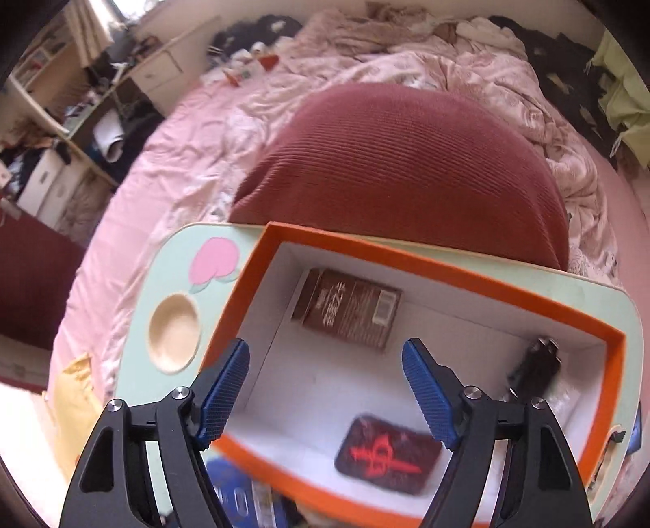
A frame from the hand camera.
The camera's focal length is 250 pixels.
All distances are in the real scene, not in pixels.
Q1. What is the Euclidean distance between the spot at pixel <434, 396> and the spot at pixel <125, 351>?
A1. 292 mm

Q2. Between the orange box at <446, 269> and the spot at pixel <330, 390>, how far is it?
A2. 103 mm

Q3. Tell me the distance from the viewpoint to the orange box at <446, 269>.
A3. 111 mm

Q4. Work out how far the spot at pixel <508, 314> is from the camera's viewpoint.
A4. 116 mm

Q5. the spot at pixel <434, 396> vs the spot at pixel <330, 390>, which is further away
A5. The spot at pixel <330, 390>

